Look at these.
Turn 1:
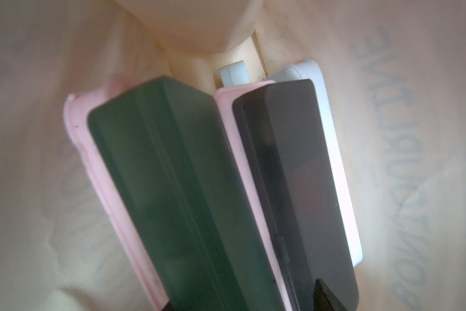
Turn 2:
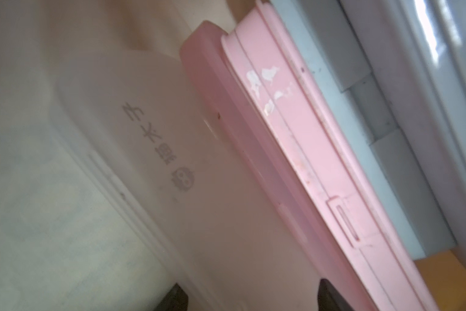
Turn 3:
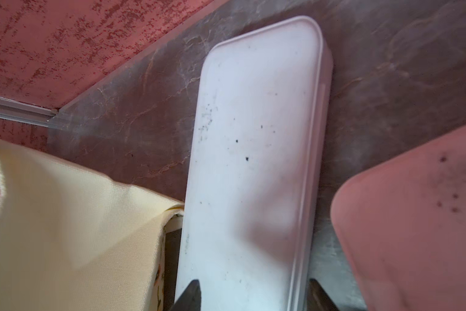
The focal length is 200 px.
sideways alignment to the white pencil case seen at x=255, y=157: 0.1 in right
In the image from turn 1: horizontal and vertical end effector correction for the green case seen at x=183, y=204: 0.8 in left, then 2.1 in up
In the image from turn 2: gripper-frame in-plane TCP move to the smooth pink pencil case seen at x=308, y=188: 1.1 in right, then 1.5 in up
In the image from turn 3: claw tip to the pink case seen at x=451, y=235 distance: 3.1 in
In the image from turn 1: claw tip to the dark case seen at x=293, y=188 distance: 2.1 in
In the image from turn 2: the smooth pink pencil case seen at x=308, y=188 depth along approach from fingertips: 1.0 in
